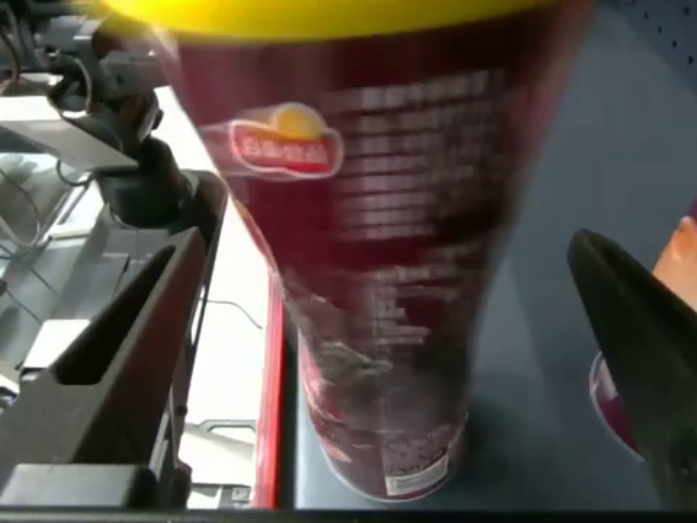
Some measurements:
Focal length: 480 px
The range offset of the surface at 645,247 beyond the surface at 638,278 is 15.7 centimeters.
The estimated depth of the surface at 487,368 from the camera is 22.5 centimeters.
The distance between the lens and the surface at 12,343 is 153.6 centimeters.
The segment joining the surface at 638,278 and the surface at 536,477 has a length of 12.8 centimeters.
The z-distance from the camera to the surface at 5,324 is 159.8 centimeters.
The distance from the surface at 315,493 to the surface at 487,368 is 9.6 centimeters.
